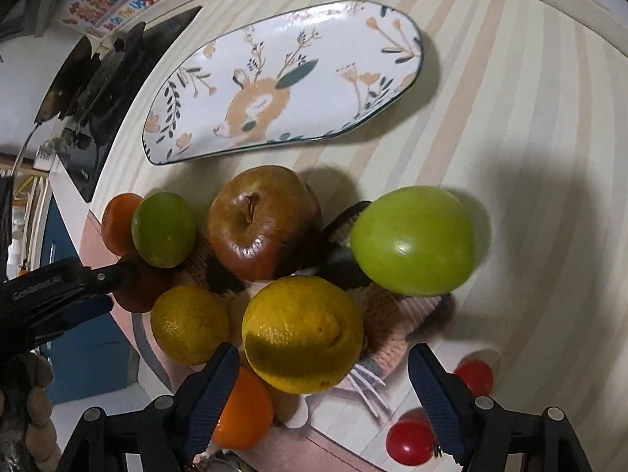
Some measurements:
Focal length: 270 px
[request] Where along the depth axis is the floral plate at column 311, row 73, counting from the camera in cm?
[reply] It's roughly 17.2 cm from the lens.
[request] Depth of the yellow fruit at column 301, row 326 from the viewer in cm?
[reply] Looks like 11.6 cm.
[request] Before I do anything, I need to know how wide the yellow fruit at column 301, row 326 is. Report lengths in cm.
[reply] About 5.8 cm.
